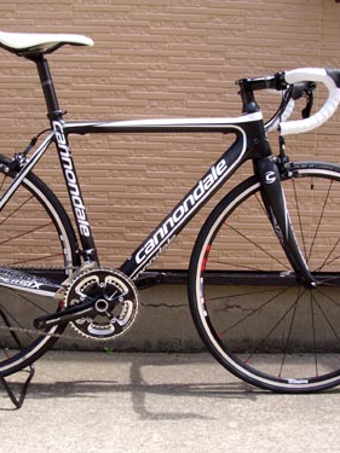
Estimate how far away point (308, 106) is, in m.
1.868
